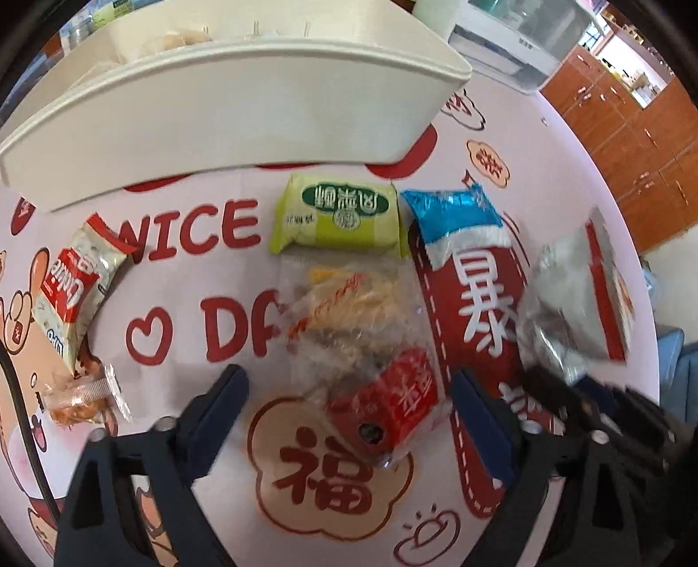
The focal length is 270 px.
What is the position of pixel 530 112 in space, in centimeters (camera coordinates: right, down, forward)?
(30.2, -28.8, 31.2)

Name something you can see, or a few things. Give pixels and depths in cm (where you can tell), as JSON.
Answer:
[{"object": "blue packet", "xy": [454, 216], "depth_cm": 14.5}, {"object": "white bin", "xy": [241, 114], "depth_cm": 10.7}, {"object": "crinkled red-and-clear packet", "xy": [383, 394]}]

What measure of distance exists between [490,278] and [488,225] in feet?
0.115

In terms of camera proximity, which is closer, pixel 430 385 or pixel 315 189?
pixel 430 385

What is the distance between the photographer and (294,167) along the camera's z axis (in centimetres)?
15.7

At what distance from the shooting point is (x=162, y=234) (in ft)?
0.409

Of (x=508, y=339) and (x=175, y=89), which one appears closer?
(x=175, y=89)

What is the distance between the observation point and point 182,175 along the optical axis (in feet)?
0.455

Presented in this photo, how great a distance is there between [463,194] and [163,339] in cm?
18.5

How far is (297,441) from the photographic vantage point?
108 mm

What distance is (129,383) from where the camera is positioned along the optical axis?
0.096 metres

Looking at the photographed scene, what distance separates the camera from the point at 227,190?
14.2 centimetres

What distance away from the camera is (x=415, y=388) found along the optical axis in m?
0.095

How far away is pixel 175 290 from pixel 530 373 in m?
0.194

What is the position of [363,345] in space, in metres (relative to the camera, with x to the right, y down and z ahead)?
(0.006, 0.023, 0.101)

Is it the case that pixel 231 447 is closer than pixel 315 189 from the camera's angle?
Yes

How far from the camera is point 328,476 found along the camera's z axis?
0.345 ft

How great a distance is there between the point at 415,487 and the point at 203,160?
21.6cm
